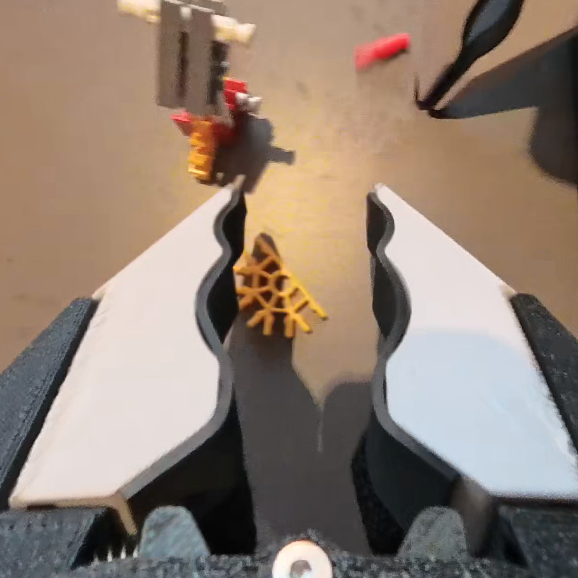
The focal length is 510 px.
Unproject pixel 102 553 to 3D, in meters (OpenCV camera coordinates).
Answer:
(-0.021, 0.030, 0.063)

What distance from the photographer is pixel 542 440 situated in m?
0.069

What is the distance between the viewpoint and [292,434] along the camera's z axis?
0.619 feet

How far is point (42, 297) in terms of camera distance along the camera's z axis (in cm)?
19.7

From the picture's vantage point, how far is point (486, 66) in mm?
159

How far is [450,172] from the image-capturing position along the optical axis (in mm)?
187

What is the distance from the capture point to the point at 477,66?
160mm

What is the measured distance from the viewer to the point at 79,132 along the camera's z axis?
19.8 centimetres

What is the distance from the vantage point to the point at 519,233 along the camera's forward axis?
0.605 ft

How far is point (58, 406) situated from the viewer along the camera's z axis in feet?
0.251
